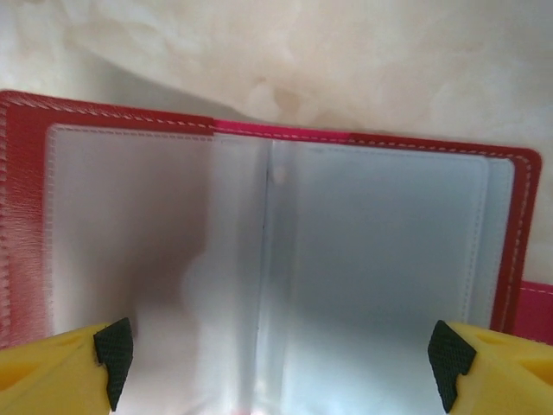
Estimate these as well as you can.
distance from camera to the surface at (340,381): 11 centimeters
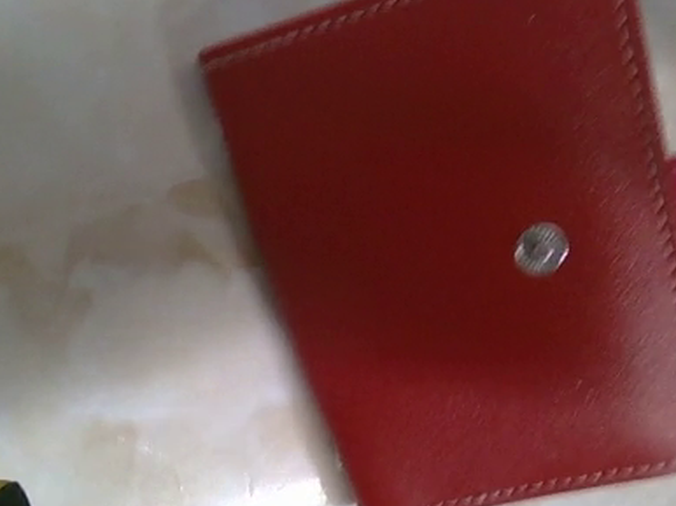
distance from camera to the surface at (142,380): 13 centimeters
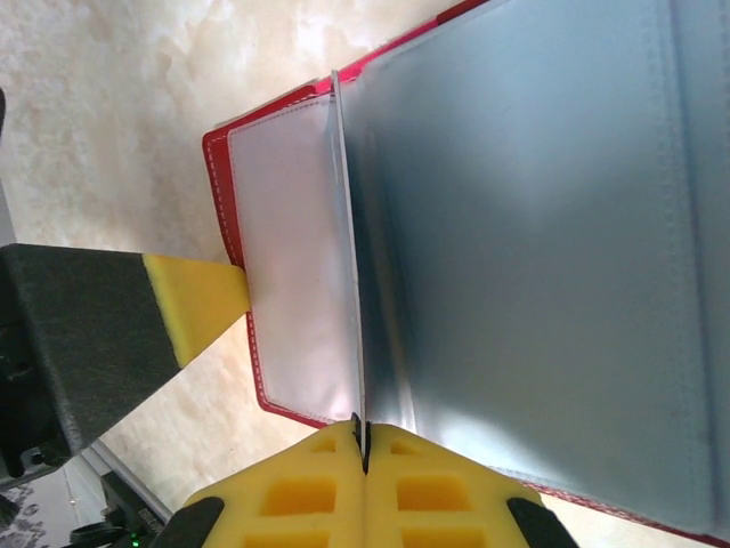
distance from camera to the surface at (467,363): 10 centimeters
